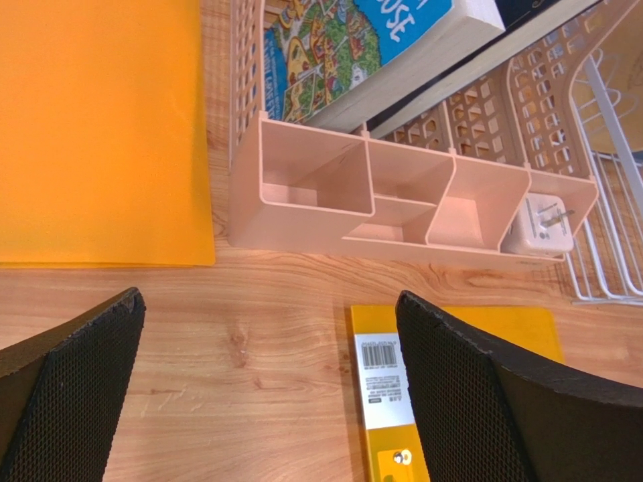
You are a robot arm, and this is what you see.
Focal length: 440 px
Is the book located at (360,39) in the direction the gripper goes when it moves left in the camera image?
no

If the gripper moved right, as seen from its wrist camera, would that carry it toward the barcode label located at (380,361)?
yes

